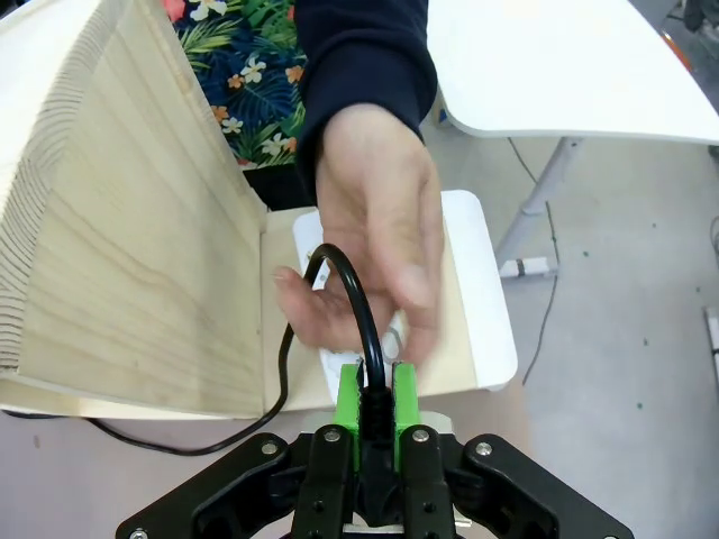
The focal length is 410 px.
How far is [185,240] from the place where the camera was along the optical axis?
21.7cm

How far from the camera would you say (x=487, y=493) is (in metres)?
0.091

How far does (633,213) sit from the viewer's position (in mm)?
1445

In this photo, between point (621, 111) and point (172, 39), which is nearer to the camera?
point (172, 39)

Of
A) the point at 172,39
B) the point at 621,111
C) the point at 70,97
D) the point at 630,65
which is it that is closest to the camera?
the point at 70,97

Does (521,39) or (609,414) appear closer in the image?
(521,39)

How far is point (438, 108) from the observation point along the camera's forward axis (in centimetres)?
159.0

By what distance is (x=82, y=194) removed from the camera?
12.2 cm

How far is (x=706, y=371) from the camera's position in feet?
3.886

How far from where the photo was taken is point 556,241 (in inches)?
55.51

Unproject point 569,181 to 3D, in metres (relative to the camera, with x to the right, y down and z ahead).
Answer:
(0.864, -0.405, 1.506)

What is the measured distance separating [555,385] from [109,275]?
136.3cm

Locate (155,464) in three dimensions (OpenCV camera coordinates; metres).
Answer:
(-0.221, 0.200, 0.369)

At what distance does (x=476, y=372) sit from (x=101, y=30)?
35.6 cm

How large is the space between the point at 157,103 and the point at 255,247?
20.1 cm

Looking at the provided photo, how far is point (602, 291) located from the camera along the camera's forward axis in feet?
4.364

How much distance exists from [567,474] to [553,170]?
972 millimetres
